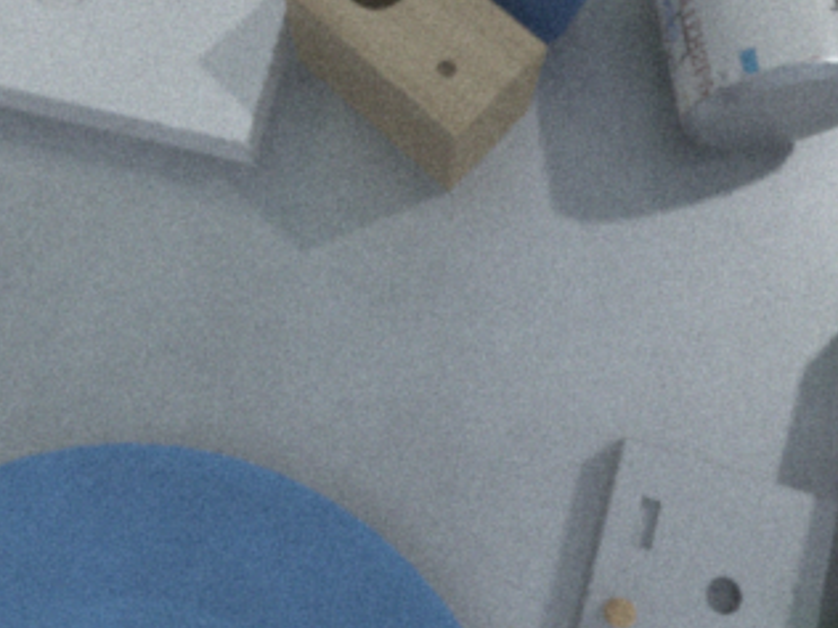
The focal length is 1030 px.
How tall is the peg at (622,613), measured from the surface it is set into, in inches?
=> approx. 0.3 in
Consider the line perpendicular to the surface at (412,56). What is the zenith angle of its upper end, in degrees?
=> approx. 0 degrees
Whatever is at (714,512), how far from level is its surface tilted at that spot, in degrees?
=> approx. 0 degrees
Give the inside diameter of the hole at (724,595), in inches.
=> approx. 0.4 in
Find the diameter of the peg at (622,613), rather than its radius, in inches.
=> approx. 0.3 in
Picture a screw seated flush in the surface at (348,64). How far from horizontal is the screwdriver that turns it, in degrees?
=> approx. 1 degree
